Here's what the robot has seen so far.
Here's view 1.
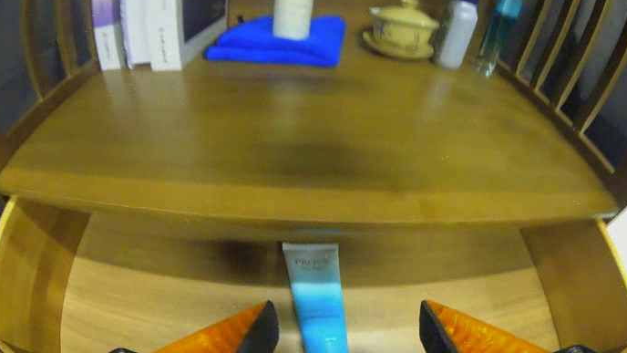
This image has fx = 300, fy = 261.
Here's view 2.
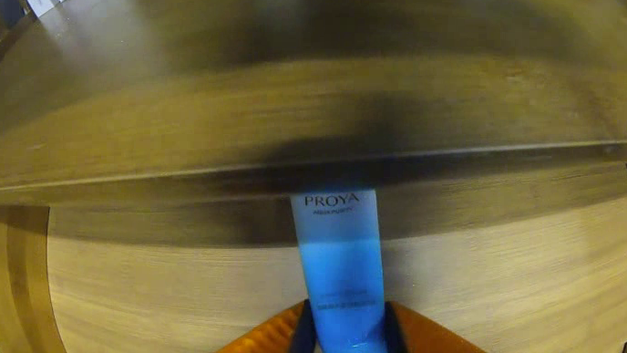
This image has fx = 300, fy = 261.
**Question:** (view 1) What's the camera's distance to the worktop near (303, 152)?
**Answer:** around 0.179 metres

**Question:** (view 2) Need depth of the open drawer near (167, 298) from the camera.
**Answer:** around 0.144 metres

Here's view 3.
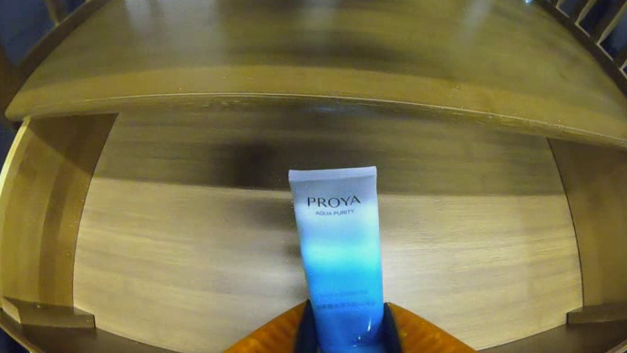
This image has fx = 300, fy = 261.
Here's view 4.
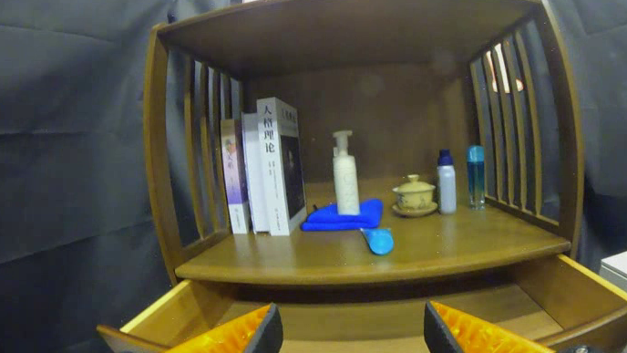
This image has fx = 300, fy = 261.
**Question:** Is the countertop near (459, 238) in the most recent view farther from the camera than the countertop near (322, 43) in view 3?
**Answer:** yes

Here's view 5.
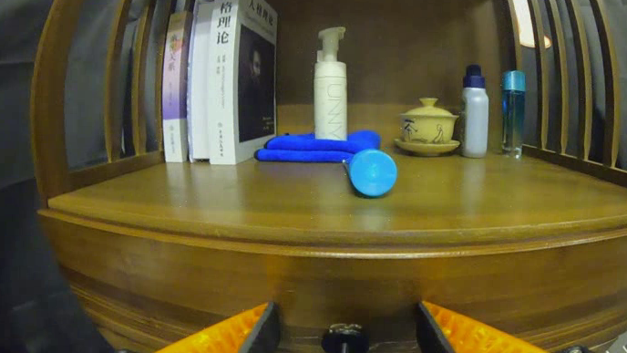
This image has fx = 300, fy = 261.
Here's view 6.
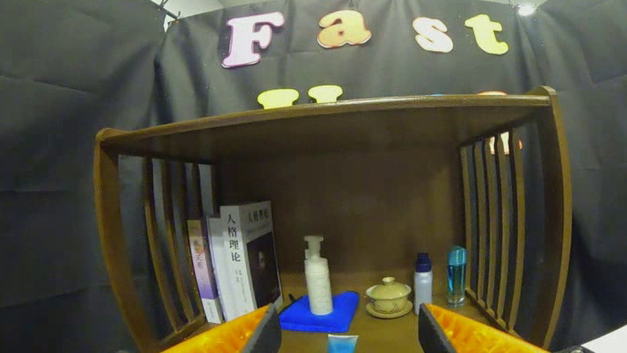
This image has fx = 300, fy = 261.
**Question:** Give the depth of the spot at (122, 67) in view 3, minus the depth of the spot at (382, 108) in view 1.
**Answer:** -0.083 metres

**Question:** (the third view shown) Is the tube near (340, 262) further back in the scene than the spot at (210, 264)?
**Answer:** no

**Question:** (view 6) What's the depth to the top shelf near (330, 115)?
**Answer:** around 0.274 metres

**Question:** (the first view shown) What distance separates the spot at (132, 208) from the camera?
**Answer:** around 0.139 metres

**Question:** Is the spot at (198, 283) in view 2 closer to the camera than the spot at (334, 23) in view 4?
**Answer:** yes

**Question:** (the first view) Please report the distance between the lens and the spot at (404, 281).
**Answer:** around 0.226 metres

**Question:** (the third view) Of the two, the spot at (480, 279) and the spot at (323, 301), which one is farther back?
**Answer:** the spot at (480, 279)

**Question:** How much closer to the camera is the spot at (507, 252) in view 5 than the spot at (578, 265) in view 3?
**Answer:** 0.079 metres

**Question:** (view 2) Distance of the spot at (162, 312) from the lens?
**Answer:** around 0.141 metres

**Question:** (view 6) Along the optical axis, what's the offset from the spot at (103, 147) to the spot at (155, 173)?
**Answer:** around 0.123 metres

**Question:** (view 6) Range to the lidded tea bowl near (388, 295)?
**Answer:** around 0.464 metres

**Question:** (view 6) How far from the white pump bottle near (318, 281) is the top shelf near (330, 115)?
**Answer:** around 0.358 metres

